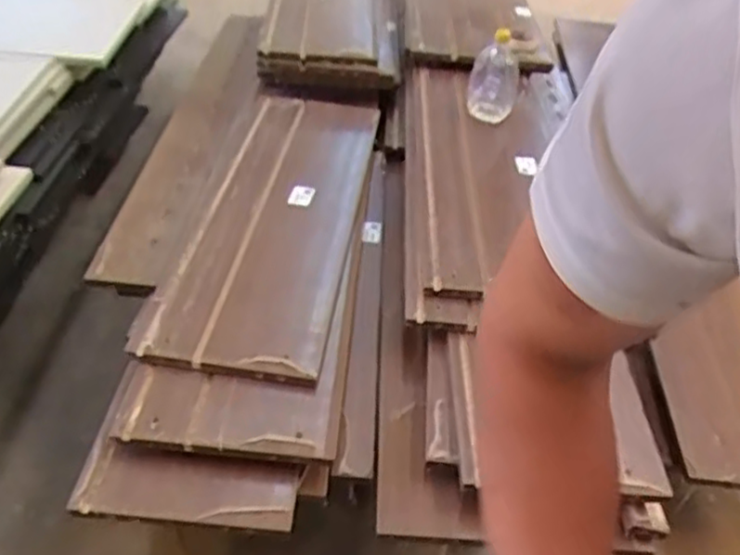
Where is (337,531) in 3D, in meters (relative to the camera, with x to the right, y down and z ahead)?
(-0.057, 0.447, 1.276)

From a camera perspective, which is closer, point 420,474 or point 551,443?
point 551,443

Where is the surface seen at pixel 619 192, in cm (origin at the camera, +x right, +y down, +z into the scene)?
(11.1, -3.8, 32.1)

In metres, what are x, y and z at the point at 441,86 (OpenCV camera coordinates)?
(0.174, -0.464, 1.764)

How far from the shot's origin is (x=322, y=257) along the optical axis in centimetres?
129.1

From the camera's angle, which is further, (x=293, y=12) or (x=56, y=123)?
(x=293, y=12)

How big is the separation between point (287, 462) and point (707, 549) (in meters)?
0.894

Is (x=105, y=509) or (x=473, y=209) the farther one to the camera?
(x=473, y=209)

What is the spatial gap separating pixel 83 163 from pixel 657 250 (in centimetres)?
168.0

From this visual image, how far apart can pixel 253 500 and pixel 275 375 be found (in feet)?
0.587

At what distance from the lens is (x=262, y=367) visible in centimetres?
102.8

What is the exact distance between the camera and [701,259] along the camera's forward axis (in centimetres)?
32.6

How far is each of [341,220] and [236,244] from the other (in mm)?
248

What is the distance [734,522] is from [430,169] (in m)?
0.925

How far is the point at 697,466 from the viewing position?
1221 mm

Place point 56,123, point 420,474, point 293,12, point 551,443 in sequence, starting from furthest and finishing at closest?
point 293,12
point 56,123
point 420,474
point 551,443

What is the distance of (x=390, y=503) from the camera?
0.979 metres

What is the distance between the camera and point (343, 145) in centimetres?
163.5

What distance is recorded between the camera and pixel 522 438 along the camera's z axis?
1.434 feet

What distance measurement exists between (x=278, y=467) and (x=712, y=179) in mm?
774

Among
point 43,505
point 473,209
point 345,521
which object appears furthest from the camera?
point 473,209

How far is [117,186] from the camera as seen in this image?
6.727ft

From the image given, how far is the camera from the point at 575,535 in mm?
434
